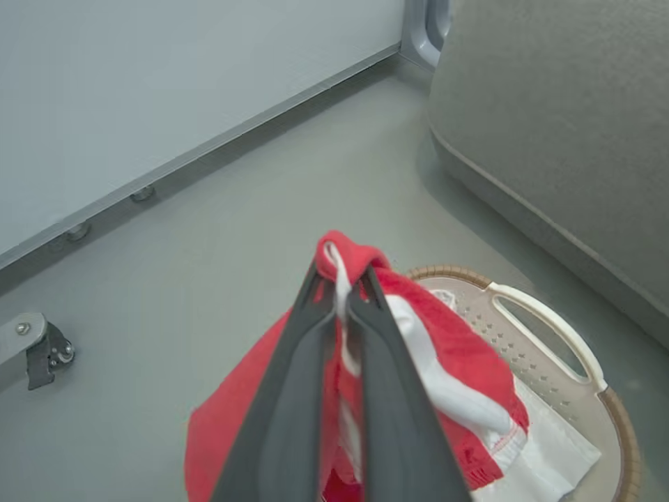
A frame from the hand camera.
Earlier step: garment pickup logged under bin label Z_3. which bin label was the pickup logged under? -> Bin label Z_3
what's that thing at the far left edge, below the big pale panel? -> It's a caster wheel on the end of a light-coloured leg.
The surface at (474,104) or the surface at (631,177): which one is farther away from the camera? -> I think the surface at (474,104).
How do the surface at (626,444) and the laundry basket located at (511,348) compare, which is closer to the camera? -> Going with the surface at (626,444).
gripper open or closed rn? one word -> Closed
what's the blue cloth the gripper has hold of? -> The cloth in the gripper is red and white, not blue.
